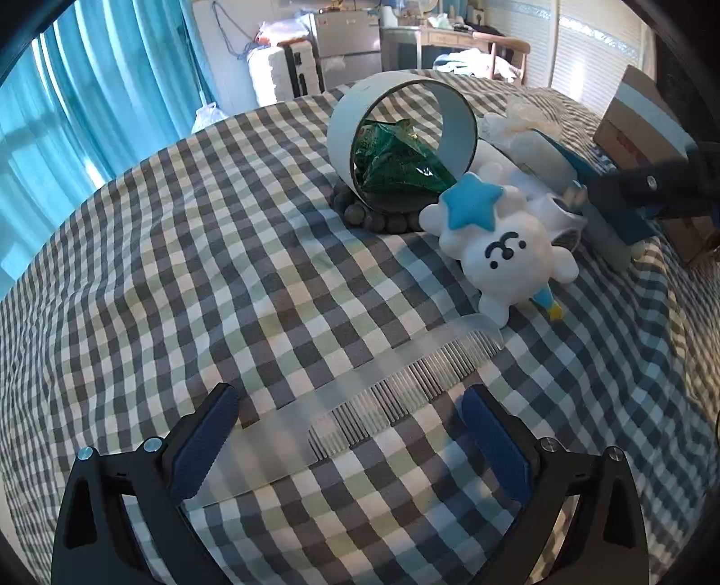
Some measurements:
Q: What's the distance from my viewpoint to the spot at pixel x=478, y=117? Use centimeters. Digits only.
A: 19.5
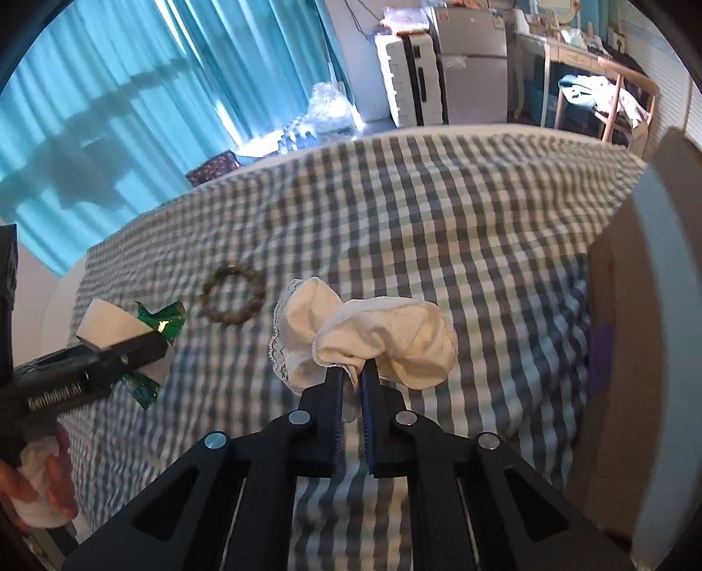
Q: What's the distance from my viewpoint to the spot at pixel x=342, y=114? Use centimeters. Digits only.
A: 114.0
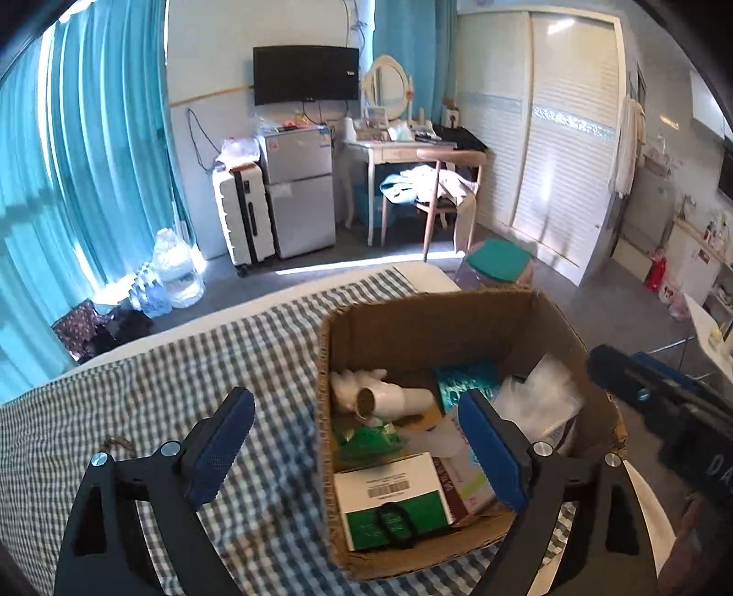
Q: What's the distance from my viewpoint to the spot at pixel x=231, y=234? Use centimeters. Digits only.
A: 144.5
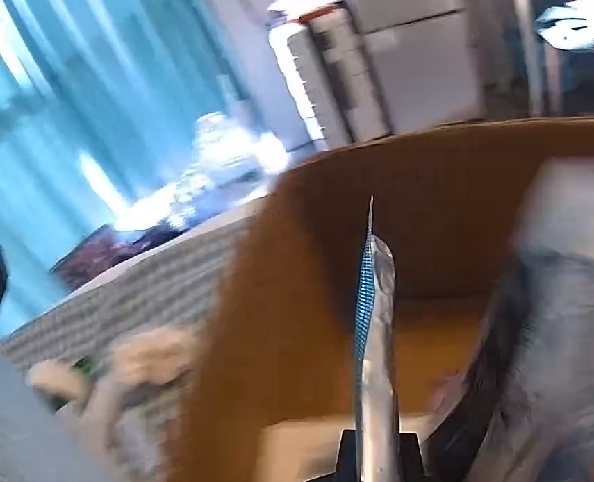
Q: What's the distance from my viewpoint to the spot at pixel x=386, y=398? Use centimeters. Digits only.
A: 10.1
